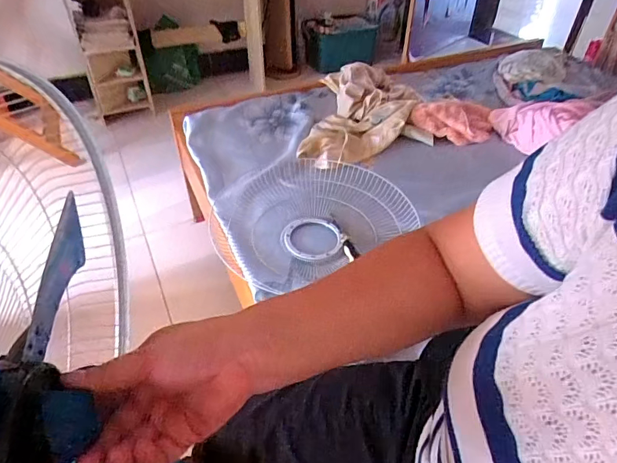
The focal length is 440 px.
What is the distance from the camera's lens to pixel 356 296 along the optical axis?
339 millimetres

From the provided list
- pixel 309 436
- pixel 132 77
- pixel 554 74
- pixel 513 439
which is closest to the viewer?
pixel 513 439

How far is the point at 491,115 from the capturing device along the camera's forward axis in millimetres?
1241

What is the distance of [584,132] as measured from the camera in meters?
0.258

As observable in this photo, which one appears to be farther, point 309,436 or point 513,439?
point 309,436

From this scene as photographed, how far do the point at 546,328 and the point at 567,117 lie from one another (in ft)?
3.508

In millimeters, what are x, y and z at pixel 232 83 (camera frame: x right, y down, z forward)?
(-401, -786, 2316)

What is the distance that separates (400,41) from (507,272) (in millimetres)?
2518

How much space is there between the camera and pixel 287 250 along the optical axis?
3.027ft

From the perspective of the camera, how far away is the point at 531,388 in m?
0.253

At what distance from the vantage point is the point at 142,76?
1.920 metres

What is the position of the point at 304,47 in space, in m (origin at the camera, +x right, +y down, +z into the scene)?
(-0.020, -1.001, 2.374)

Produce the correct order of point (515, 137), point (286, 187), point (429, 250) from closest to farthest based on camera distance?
point (429, 250) < point (286, 187) < point (515, 137)

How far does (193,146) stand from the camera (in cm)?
119.5

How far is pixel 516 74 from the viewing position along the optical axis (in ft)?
4.637

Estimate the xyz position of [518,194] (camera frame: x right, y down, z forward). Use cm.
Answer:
(13.8, -2.4, 28.7)

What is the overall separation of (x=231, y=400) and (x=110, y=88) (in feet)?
6.398

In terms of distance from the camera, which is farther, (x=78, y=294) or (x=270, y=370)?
(x=78, y=294)

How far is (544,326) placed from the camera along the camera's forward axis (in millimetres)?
257

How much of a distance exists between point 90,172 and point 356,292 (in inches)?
10.11

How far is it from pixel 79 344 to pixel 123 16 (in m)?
1.404

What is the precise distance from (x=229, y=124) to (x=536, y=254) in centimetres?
108.8

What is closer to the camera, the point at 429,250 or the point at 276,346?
the point at 276,346
